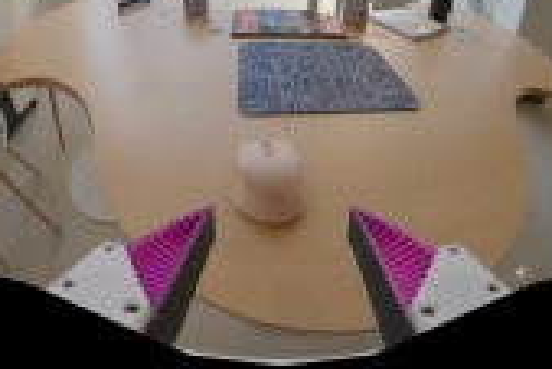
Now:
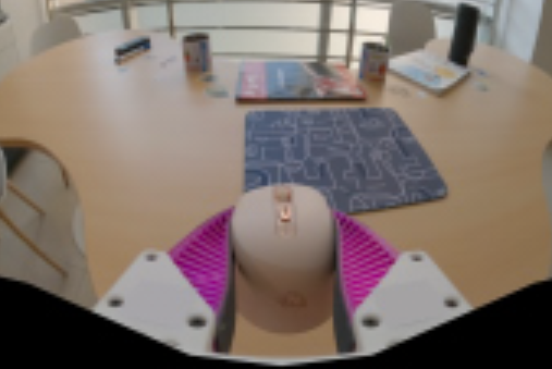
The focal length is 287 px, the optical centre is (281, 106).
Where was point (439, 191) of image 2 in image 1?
[412, 104]
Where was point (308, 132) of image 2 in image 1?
[295, 56]
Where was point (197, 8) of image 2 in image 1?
out of view
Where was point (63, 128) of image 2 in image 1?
[72, 64]
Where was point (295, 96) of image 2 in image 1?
[284, 32]
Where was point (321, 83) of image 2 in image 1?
[308, 25]
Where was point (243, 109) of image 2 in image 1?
[237, 41]
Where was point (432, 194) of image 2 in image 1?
[406, 105]
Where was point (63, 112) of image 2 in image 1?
[71, 53]
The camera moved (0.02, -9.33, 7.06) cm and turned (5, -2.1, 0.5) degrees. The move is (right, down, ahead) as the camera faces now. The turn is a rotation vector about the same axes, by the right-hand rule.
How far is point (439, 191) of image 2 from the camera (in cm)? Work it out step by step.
Match in image 1: (412, 104)
Lens distortion: too large to triangulate
Estimated depth ≈ 36.6 cm
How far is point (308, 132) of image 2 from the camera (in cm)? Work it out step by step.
Match in image 1: (295, 56)
Lens distortion: small
With the camera's turn undone = (295, 56) rotated by (-5, 2.1, -0.5) degrees = (305, 81)
Parallax in y = 81 − 132 = -51 px
Pixels from centre = 81 − 106 = -25 px
Depth = (focal length × move down − pixels from centre × move ahead) / parallax = (287 × (-9.33) − (-25) × 7.06) / (-51) = (-2677.71 − (-176.5)) / (-51) = -2501.21 / (-51) = 49.0 cm
